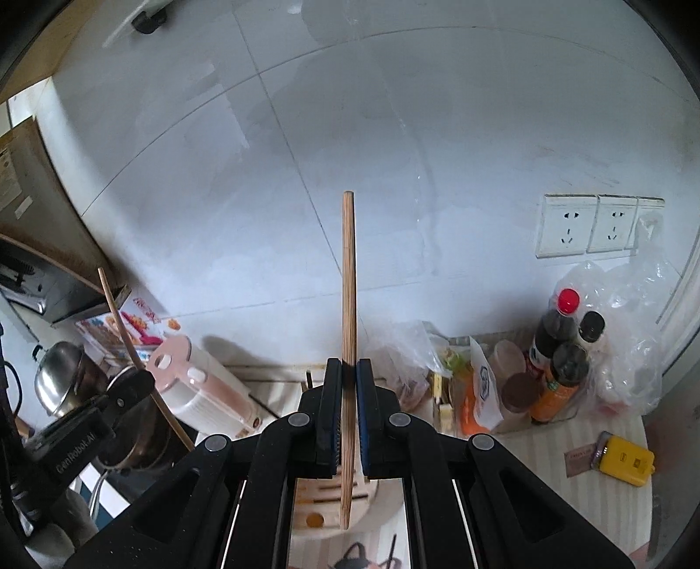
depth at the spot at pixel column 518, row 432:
0.362 m
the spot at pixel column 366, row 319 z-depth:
0.432 m
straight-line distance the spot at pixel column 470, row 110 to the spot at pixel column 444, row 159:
0.062 m
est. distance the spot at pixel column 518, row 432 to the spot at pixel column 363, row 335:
0.338 m
